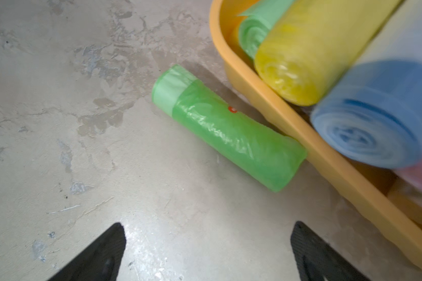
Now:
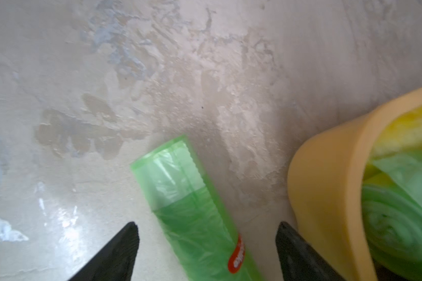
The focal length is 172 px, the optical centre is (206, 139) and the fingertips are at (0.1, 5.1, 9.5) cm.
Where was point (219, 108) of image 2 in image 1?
[170, 65]
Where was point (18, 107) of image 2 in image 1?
[65, 124]
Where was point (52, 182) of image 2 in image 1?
[95, 152]
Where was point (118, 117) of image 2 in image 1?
[115, 102]
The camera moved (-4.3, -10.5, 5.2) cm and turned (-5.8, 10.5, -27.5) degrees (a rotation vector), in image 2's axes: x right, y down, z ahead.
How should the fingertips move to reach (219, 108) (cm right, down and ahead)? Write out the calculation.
In image 1: (170, 65)
Lens distortion: small
Corrected for the turn = (170, 65) rotated by (5.8, -10.5, 27.5) degrees = (181, 24)
Parallax in y = 24 − 108 = -84 px
Pixels from centre = 24 − 139 = -115 px
Depth = (focal length × move down − pixels from centre × move ahead) ÷ parallax = (172 × (-10.5) − (-115) × 5.2) ÷ (-84) = (-1806 − (-598)) ÷ (-84) = -1208 ÷ (-84) = 14.4 cm
Right of the camera ≈ 1.0 cm
Down from the camera ≈ -2.4 cm
From the fingertips = (right, down, depth) − fingertips = (1.0, -2.4, 14.4) − (0.1, 5.1, 9.5) = (0.9, -7.5, 4.9) cm
Between the fingers? no
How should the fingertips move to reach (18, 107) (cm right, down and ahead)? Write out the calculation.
In image 1: (65, 124)
Lens distortion: small
Corrected for the turn = (65, 124) rotated by (5.8, -10.5, 27.5) degrees = (31, 15)
Parallax in y = 15 − 107 = -92 px
Pixels from centre = 15 − 139 = -124 px
Depth = (focal length × move down − pixels from centre × move ahead) ÷ parallax = (172 × (-10.5) − (-124) × 5.2) ÷ (-92) = (-1806 − (-644.8)) ÷ (-92) = -1161.2 ÷ (-92) = 12.6 cm
Right of the camera ≈ -13.9 cm
Down from the camera ≈ -2.1 cm
From the fingertips = (right, down, depth) − fingertips = (-13.9, -2.1, 12.6) − (0.1, 5.1, 9.5) = (-14.0, -7.2, 3.1) cm
Between the fingers? no
